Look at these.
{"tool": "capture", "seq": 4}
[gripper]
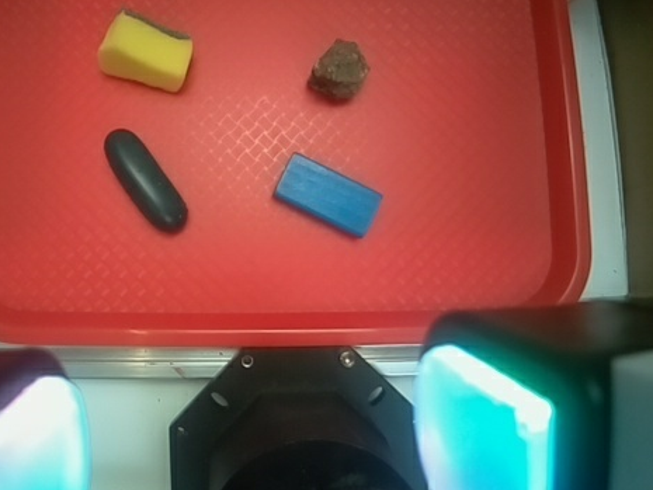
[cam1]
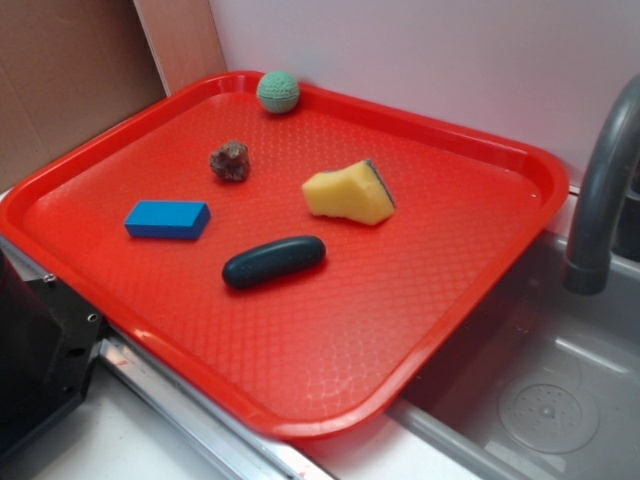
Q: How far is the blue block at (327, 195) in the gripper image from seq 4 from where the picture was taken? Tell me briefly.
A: Approximately 27.3 cm.
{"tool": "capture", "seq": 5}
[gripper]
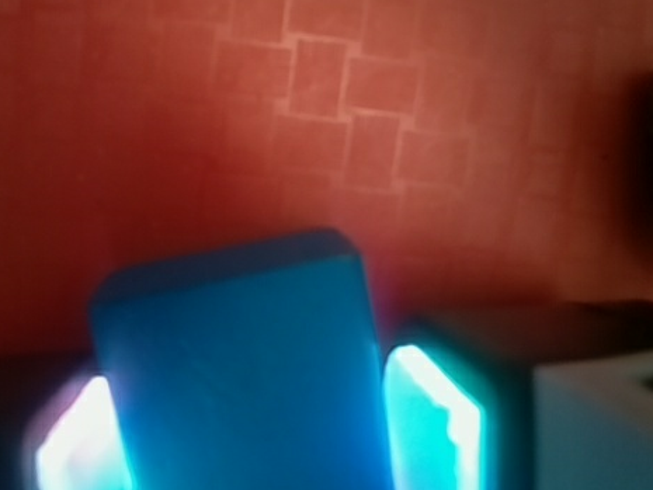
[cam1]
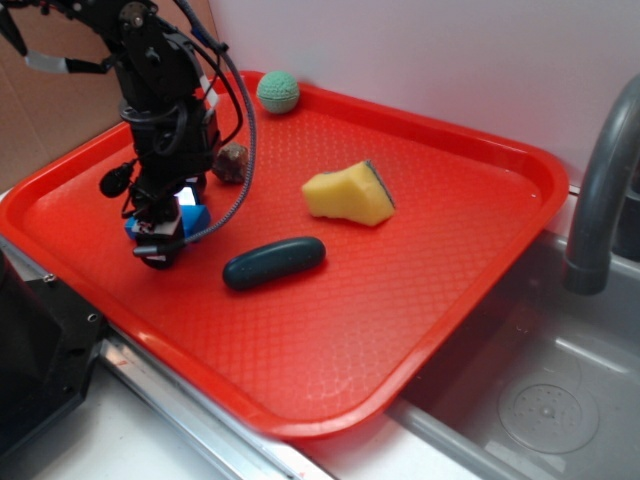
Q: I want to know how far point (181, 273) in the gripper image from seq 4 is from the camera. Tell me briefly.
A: Roughly 27.0 cm from the viewpoint.
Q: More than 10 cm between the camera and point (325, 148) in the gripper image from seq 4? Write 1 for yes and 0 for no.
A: 1
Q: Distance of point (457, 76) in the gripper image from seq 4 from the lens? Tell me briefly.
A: 29.7 cm from the camera.
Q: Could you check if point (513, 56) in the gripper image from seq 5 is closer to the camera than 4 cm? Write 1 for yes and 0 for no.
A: 0
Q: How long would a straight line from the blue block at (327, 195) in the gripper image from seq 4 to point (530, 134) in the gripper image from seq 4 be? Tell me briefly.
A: About 13.7 cm.
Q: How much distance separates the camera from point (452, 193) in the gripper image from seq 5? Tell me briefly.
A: Close to 6.7 cm.
